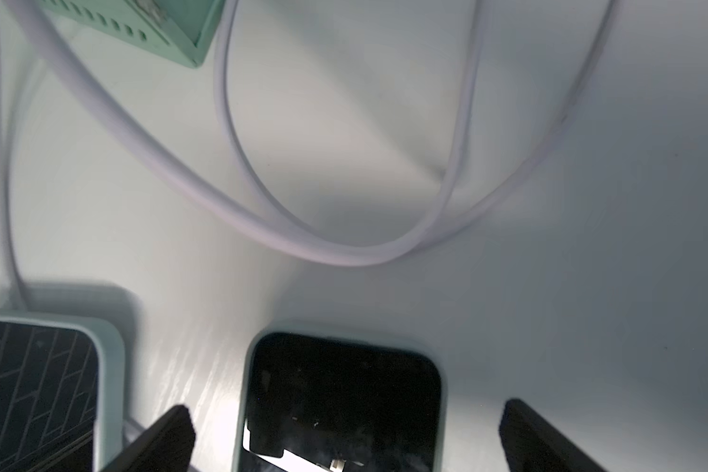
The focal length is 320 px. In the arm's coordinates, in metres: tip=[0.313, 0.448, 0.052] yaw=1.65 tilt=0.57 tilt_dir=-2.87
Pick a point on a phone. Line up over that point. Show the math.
Phone: pixel (339, 440)
Going straight down, the gripper lands at: (348, 381)
Gap right in the image ~ -0.005 m
Gap up in the image ~ -0.021 m
Image right, in the arm's axes = (cos(yaw), sin(yaw)) = (cos(1.65), sin(1.65)) = (-0.079, 0.997)
Image up, in the arm's axes = (-sin(yaw), cos(yaw)) = (-0.997, -0.079)
Move = gap right * image right + gap up * image up = -0.005 * (-0.079, 0.997) + (-0.021) * (-0.997, -0.079) = (0.021, -0.003) m
New position = tip + move = (0.313, 0.448) + (0.021, -0.003) = (0.334, 0.445) m
Length of the move = sqrt(0.021**2 + (-0.003)**2) = 0.021 m
Lined up before the move (within 0.02 m)? 0.021 >= 0.02, so no
